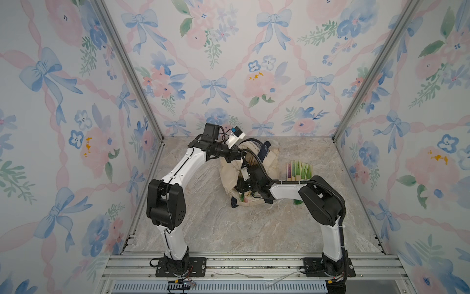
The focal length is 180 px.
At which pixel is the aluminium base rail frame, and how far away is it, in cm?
(226, 274), 74.7 cm
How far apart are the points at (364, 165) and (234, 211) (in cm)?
74.6
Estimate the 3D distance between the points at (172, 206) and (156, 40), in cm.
75.8
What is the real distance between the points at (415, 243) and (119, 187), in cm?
124.9
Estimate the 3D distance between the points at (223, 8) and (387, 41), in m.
0.725
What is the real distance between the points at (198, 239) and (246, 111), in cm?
75.2
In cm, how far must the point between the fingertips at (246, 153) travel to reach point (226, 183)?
18.5
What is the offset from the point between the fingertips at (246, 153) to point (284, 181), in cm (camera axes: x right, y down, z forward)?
13.7, 10.6, -15.3
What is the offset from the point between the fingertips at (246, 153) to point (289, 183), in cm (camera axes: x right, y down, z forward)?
14.8, 10.8, -17.8
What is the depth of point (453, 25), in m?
0.585
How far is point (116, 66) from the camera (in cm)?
83.8
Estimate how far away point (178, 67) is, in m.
0.912
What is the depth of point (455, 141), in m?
0.571
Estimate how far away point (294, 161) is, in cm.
109.3
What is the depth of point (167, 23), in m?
0.780
